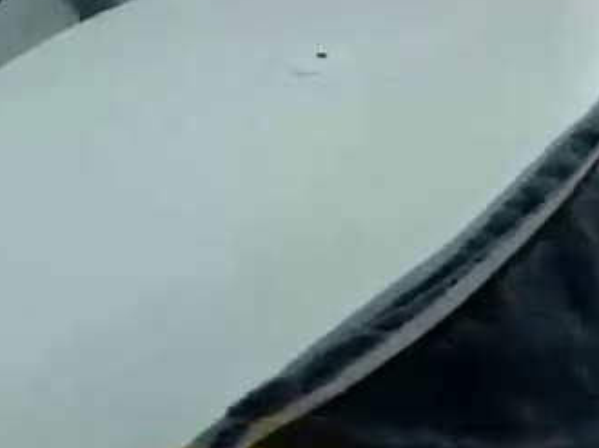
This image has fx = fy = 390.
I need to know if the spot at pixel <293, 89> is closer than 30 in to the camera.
Yes
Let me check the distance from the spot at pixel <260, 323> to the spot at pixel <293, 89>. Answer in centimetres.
18.8 cm
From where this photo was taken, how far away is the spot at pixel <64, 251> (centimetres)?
18.8 cm
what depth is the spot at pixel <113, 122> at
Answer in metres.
0.277 m
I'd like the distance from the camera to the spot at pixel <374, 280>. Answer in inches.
6.4 in
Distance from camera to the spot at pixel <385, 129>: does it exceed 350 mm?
No
